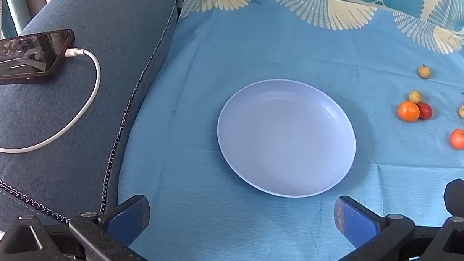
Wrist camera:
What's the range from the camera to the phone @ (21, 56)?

About 24.9 centimeters

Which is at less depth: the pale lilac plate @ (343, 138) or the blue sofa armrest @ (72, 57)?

The blue sofa armrest

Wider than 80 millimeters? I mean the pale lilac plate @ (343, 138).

Yes

